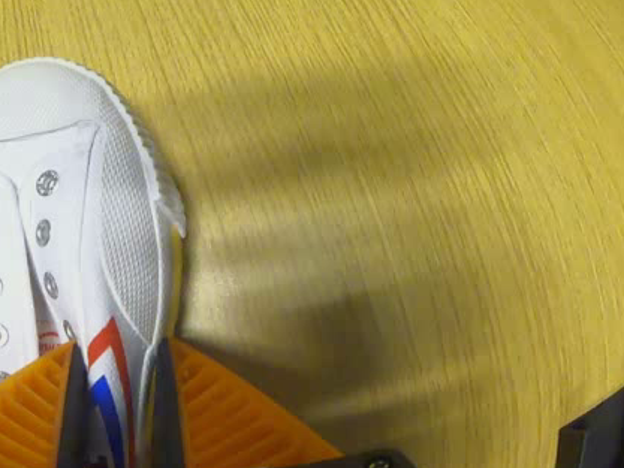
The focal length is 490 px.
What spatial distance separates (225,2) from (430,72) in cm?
10.5

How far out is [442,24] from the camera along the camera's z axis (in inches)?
8.58

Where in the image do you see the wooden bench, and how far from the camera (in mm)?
(422, 96), 208 mm

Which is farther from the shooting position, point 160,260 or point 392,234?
point 392,234

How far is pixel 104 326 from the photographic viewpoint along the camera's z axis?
0.129 meters

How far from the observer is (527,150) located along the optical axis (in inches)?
8.20

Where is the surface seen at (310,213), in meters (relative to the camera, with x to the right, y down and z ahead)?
(0.000, -0.009, 0.192)

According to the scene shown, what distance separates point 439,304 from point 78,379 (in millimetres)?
134

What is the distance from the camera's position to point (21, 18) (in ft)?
0.652

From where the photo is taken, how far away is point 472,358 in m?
0.191

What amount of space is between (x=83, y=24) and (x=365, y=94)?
0.471 ft

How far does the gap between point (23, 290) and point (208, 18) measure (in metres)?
0.164

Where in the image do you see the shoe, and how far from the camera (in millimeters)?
(54, 229), 134 millimeters

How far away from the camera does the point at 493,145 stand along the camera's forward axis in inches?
8.13

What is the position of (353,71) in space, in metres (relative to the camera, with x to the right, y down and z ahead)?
(0.022, -0.079, 0.207)

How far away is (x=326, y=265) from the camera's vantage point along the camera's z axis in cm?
18.9

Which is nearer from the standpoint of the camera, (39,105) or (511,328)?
(39,105)

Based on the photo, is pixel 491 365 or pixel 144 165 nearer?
pixel 144 165

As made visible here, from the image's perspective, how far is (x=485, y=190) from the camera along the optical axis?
0.202 meters
